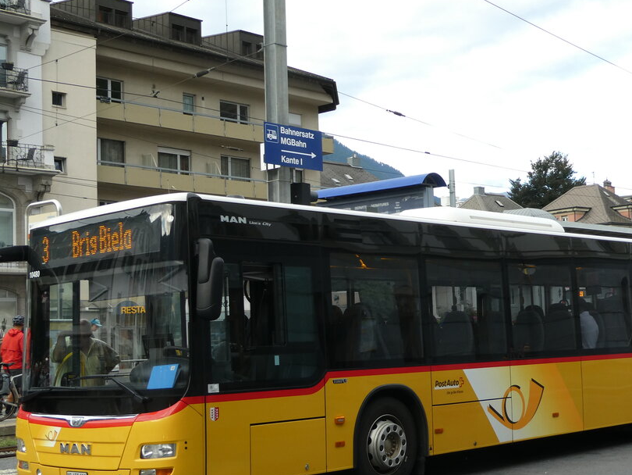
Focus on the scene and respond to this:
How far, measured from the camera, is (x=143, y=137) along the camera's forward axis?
4496cm

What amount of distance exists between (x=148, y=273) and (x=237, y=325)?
0.85m

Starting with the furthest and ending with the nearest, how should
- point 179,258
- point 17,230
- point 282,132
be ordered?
1. point 17,230
2. point 282,132
3. point 179,258

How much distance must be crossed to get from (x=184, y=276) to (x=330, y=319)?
5.45 ft

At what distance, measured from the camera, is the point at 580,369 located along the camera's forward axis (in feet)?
37.7

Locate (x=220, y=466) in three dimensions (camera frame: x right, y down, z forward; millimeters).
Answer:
(-782, 1872, 7705)

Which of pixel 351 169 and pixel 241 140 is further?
pixel 351 169

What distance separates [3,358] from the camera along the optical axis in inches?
657

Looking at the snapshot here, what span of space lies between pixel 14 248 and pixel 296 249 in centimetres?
264

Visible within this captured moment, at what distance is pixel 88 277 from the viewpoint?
327 inches

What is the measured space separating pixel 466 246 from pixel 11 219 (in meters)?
32.8

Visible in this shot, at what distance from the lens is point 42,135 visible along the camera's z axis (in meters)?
40.4

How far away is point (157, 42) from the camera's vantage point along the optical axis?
44186 mm

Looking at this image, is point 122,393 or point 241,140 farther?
point 241,140

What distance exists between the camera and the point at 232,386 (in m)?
7.85

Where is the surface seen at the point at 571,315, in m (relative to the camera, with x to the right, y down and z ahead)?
(3.16, 0.96, 11.54)

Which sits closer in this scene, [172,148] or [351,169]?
[172,148]

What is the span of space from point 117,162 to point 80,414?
120ft

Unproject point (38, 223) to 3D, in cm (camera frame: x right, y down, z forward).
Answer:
(-262, -13, 908)

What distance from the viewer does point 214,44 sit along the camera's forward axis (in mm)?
51390

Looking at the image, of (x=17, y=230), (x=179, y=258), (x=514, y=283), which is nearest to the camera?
(x=179, y=258)

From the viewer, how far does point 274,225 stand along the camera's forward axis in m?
8.48

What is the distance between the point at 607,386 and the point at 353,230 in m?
4.74
